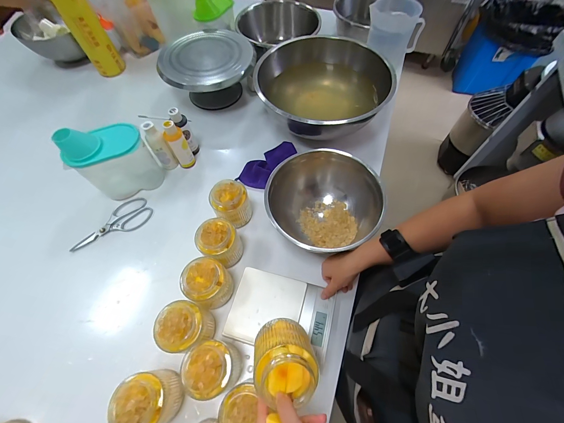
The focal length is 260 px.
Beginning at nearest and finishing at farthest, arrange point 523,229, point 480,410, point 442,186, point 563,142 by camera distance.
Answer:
point 480,410 < point 523,229 < point 563,142 < point 442,186

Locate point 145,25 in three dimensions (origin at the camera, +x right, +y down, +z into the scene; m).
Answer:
(-0.588, -0.799, 1.110)

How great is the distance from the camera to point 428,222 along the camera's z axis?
422mm

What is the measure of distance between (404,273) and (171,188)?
0.628m

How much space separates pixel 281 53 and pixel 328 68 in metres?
0.158

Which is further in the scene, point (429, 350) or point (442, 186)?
point (442, 186)

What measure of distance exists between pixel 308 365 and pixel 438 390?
0.475 feet

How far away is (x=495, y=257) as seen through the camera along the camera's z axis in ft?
0.792

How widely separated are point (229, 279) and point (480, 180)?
141.0cm

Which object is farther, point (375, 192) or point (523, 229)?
point (375, 192)

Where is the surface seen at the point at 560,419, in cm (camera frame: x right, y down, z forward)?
(17.6, 13.1, 16.2)

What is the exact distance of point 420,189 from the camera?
1924mm

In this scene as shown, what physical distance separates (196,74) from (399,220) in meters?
1.661

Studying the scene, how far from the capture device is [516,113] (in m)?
1.186

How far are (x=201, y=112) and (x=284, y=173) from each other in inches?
18.11

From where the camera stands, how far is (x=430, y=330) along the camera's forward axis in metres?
0.262

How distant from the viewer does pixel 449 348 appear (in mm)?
246

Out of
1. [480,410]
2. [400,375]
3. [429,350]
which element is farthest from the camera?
[400,375]

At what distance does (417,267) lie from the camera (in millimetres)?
416

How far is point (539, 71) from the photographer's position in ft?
4.499

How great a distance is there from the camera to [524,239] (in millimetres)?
224

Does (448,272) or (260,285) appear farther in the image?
(260,285)

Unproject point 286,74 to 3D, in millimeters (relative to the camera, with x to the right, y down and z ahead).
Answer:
(15, -444, 833)
